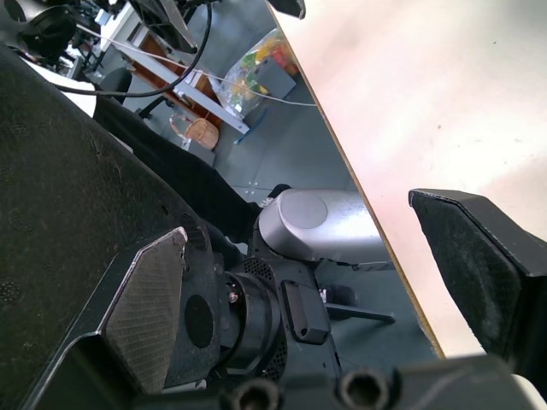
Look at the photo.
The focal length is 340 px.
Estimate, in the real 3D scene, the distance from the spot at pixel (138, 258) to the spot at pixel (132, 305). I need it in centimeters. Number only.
1.1
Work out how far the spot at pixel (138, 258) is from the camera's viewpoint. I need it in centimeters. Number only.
7.9
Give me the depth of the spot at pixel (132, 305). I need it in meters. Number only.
0.072
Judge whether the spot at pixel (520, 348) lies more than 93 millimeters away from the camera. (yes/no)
no
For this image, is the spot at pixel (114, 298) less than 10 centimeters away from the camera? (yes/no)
yes
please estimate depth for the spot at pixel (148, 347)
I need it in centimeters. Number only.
7.4
